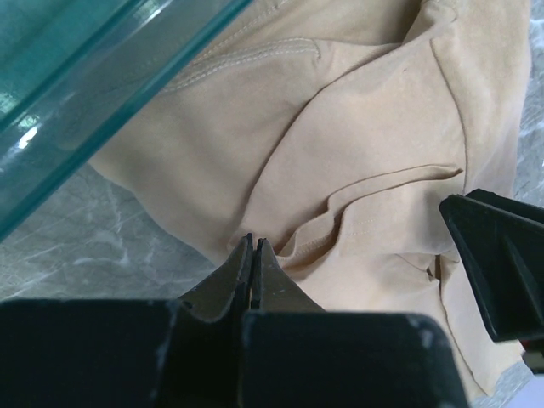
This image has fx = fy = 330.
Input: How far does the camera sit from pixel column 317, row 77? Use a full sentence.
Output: Pixel column 317, row 77 is at a depth of 15.7 cm.
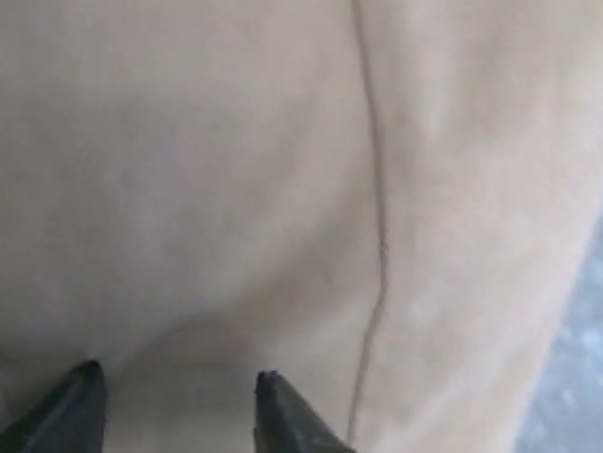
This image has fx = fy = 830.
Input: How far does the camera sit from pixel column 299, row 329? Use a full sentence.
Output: Pixel column 299, row 329 is at a depth of 16.2 cm.
